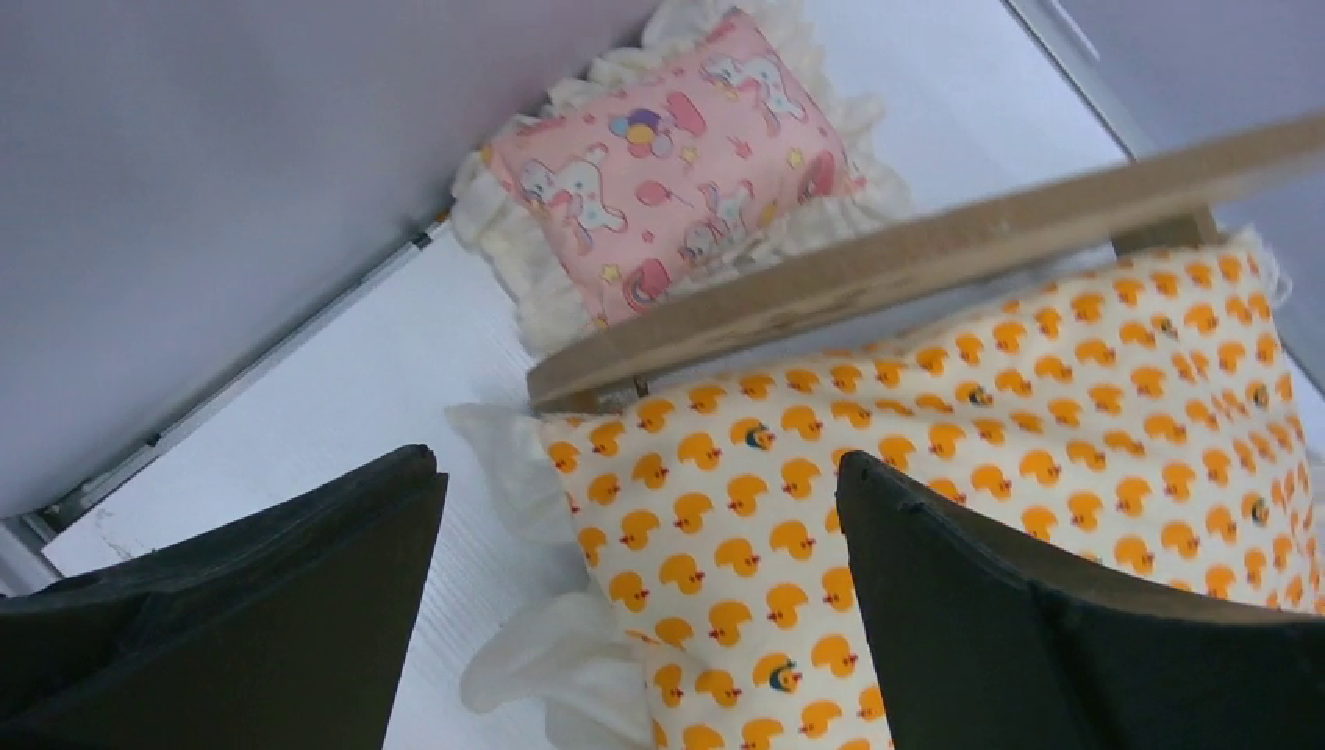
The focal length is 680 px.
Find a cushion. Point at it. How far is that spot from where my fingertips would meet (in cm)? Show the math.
Where the fingertips would meet: pixel (635, 460), depth ~ 14.9 cm
Cushion: pixel (702, 139), depth ~ 39.4 cm
Ahead = object depth - fingertip depth = 39.4 - 14.9 = 24.5 cm
Right of the fingertips ~ 3.1 cm
Down from the fingertips ~ -15.9 cm
Straight-line distance = sqrt(ahead**2 + right**2 + down**2) = sqrt(24.5**2 + 3.1**2 + (-15.9)**2) = 29.4 cm
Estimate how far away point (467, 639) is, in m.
0.40
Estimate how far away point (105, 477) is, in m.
0.38
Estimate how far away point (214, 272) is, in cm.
31.5
